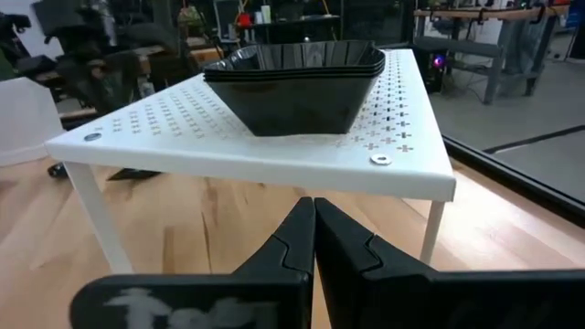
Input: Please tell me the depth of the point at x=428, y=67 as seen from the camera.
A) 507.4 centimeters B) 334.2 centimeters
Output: B) 334.2 centimeters
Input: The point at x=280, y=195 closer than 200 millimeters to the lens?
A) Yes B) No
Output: B) No
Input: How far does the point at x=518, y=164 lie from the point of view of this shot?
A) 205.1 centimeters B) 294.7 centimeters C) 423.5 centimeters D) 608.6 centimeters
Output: A) 205.1 centimeters
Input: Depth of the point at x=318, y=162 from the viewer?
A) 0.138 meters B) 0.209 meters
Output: A) 0.138 meters
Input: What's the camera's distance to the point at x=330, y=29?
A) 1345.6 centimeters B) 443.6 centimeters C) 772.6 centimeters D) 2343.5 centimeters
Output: B) 443.6 centimeters
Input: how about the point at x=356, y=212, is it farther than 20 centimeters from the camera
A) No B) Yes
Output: B) Yes
